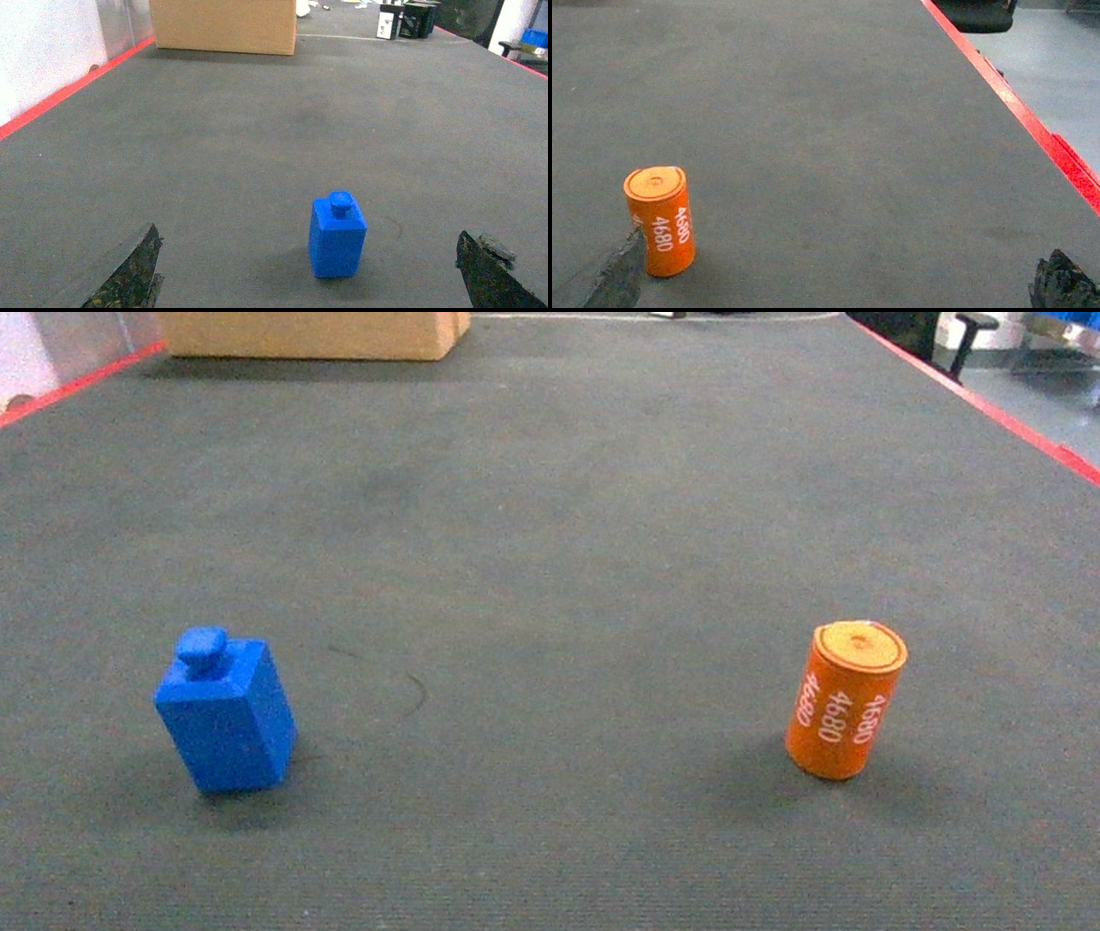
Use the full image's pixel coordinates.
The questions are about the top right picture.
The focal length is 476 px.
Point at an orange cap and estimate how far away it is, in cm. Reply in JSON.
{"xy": [659, 222], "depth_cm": 34.2}
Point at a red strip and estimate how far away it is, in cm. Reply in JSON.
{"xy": [1094, 196], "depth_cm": 48.5}
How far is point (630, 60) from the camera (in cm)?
78.0
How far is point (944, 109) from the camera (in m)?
0.65
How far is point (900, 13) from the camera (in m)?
1.05
